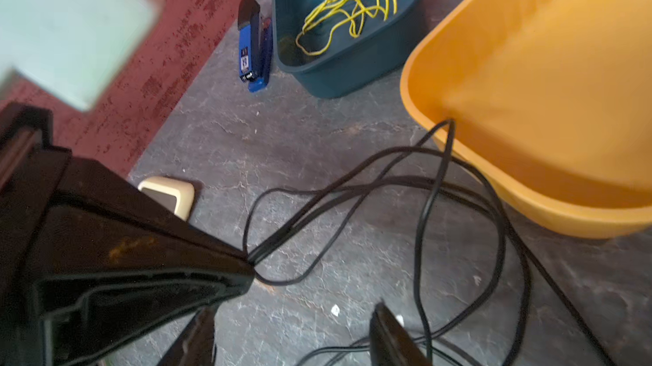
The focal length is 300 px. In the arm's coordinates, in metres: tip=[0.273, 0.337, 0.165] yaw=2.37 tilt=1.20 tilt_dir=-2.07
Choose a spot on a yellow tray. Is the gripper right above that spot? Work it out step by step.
Yellow tray: pixel (555, 82)
Where the gripper would land: (414, 359)
Offset right in the image: about 0.147 m
Offset up in the image: about 0.157 m
Image right, in the arm's axes = (cos(yaw), sin(yaw)) = (cos(2.37), sin(2.37)) = (-0.717, 0.697)
Image up, in the arm's axes = (-sin(yaw), cos(yaw)) = (-0.697, -0.717)
Move = offset right * image right + offset up * image up = 0.147 * (-0.717, 0.697) + 0.157 * (-0.697, -0.717) = (-0.215, -0.010) m
Target = tip + move = (0.273, 0.337) + (-0.215, -0.010) = (0.058, 0.327) m
Distance to move = sqrt((-0.215)^2 + (-0.010)^2) = 0.215 m
Lined up (within 0.02 m)? 0.215 >= 0.02, so no
